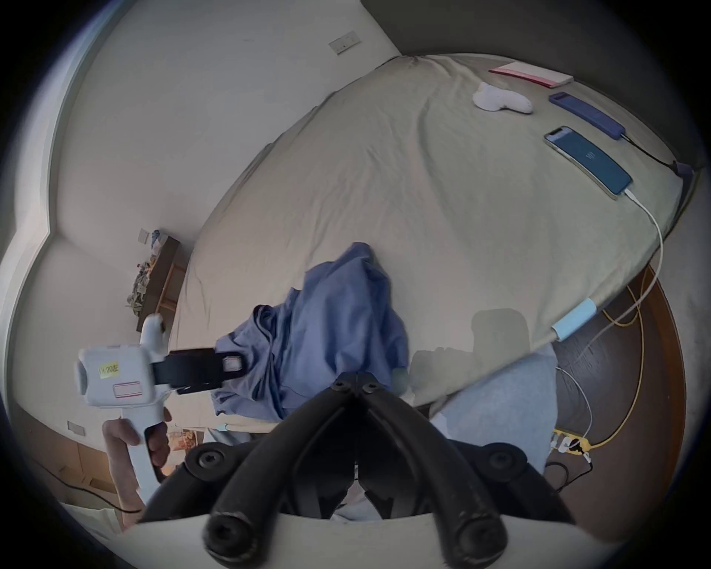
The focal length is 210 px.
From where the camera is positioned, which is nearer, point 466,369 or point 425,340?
point 466,369

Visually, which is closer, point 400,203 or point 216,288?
point 400,203

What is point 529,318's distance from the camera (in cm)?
14.7

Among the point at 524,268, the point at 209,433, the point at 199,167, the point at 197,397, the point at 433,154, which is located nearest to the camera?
the point at 524,268

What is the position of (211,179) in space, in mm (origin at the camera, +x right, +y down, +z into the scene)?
(-1053, -772, 1185)

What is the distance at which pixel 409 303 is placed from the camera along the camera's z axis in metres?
0.223

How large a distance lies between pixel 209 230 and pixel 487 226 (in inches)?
57.17

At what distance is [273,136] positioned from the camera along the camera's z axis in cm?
110.4

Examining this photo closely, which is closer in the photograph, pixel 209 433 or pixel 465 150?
pixel 465 150

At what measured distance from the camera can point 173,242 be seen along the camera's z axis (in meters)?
1.418

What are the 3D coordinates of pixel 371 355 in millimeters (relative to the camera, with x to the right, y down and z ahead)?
(15, 65, 187)

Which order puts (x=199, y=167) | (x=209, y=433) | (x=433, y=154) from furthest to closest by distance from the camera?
(x=199, y=167)
(x=209, y=433)
(x=433, y=154)

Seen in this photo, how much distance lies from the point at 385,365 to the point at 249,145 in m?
1.547

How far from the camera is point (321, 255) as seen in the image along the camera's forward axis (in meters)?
0.342

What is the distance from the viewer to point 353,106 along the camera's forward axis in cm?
60.4

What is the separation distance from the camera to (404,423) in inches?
2.49

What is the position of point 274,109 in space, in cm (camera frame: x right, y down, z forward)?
(-50.6, -109.3, 95.0)

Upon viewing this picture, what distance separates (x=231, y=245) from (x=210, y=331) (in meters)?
0.315

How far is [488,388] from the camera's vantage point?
149 millimetres

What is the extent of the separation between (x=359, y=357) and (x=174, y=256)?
2.045m

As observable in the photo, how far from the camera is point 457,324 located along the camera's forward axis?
186mm

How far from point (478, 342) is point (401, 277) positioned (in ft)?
0.371

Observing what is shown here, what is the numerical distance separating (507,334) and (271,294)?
1.240ft
